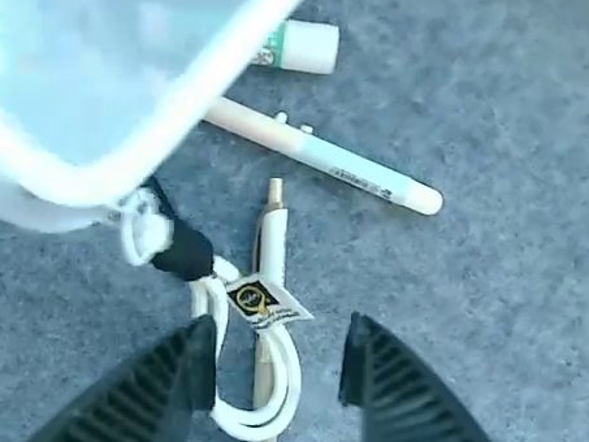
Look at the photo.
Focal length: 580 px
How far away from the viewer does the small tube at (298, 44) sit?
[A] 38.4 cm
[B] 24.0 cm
[B]

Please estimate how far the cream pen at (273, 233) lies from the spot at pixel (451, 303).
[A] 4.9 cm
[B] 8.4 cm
[B]

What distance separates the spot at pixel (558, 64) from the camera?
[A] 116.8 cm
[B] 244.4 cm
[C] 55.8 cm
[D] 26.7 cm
[D]

